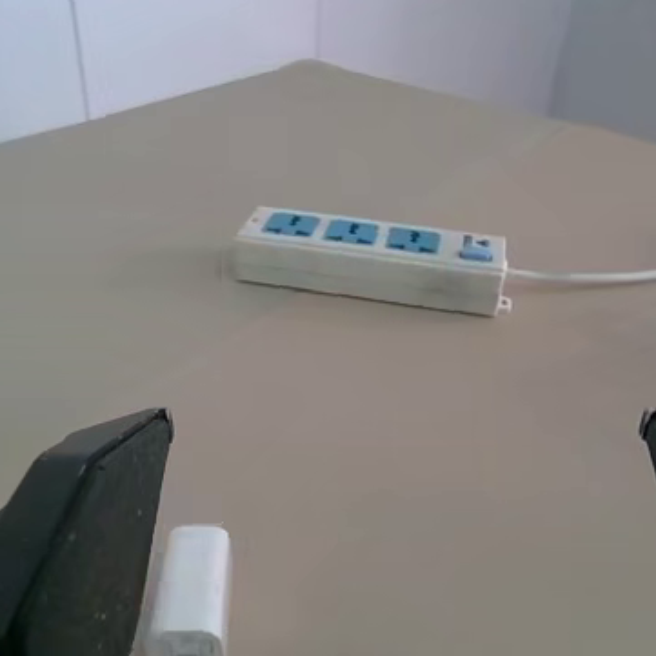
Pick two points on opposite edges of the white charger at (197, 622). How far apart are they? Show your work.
Actual size: about 2.6 cm
Opposite edges: (150, 619), (227, 624)
Apparent size = sqrt((227 - 150)^2 + (624 - 619)^2) = 77 px
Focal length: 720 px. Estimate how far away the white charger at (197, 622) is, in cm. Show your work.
Depth = focal length * actual size / apparent size = 720 * 2.6 / 77 = 24.3 cm
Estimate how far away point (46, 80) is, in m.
0.70
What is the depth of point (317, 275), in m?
0.47
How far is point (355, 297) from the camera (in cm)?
47.7
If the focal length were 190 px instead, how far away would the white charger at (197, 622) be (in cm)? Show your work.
Depth = focal length * actual size / apparent size = 190 * 2.6 / 77 = 6.4 cm
